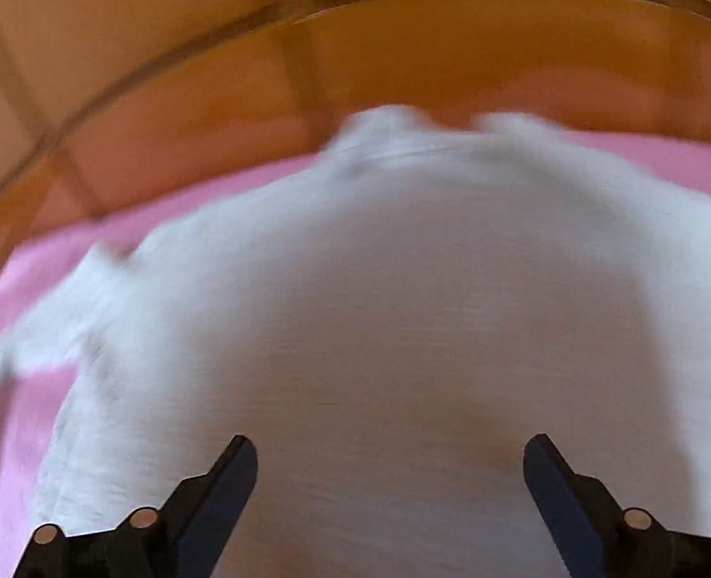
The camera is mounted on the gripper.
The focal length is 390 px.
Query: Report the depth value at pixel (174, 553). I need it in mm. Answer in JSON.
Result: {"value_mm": 58}
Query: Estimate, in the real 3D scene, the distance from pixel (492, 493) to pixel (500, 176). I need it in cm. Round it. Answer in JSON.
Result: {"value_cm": 17}
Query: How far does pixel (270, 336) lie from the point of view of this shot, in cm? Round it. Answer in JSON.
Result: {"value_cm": 18}
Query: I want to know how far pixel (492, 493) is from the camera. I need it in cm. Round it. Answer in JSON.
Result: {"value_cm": 10}
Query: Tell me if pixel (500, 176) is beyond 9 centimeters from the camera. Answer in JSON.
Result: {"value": true}
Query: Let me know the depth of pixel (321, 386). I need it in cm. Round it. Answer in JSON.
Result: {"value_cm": 15}
